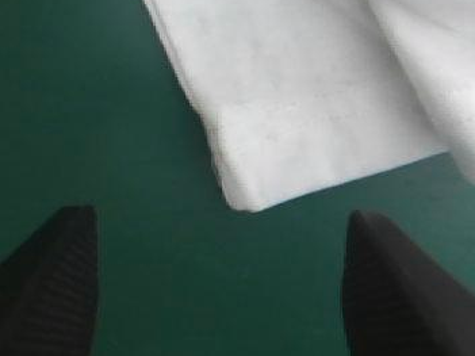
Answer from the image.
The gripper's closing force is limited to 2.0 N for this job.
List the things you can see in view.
White fabric, dark green surface, two dark gripper fingers
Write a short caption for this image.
Two dark gripper fingers hover near the corner of a white cloth on a dark green surface.
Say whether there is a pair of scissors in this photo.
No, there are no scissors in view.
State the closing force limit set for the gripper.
The closing force limit is 2.0 N.
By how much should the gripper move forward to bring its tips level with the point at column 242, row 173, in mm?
53 mm.
